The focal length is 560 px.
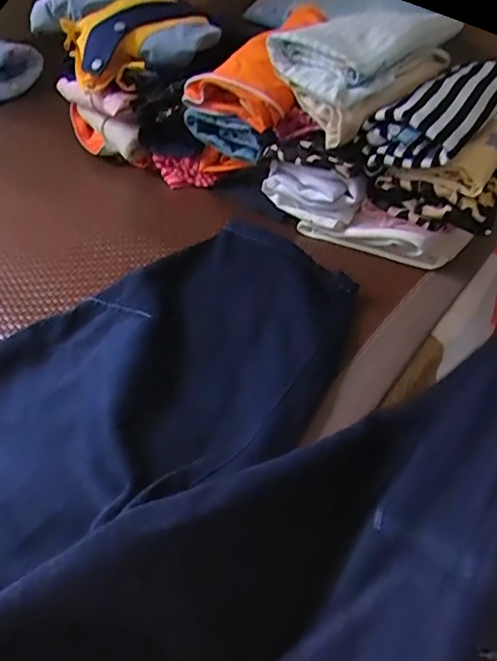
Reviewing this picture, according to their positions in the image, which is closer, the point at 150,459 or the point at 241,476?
the point at 241,476

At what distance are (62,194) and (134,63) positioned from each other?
199 mm

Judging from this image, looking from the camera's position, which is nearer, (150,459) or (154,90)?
(150,459)

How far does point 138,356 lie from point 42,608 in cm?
22.0

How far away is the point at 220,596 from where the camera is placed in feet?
1.097

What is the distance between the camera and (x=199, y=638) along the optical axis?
325 mm

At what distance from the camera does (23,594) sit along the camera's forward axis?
30.2 cm

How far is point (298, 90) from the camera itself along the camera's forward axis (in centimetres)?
62.1

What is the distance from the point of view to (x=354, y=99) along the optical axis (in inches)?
22.78

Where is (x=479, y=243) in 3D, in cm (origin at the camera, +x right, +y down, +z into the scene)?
(24.8, -9.3, 59.8)

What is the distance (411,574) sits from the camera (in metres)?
0.292

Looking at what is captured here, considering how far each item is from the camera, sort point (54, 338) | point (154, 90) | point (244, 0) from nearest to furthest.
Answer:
1. point (54, 338)
2. point (154, 90)
3. point (244, 0)

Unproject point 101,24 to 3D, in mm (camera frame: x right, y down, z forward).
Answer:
(-201, -418, 762)

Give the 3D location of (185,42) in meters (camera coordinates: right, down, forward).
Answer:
(-0.083, -0.381, 0.737)

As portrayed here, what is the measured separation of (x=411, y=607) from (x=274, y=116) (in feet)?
1.710

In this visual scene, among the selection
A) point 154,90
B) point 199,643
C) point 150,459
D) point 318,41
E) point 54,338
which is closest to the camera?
point 199,643

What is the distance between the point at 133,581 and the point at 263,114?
50.9 cm

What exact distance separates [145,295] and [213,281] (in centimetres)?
7.1

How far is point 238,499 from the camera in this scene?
356 mm

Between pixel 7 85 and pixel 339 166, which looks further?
pixel 7 85

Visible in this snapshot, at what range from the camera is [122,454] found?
1.320ft

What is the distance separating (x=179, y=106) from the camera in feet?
2.395

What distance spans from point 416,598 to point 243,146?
1.855 feet
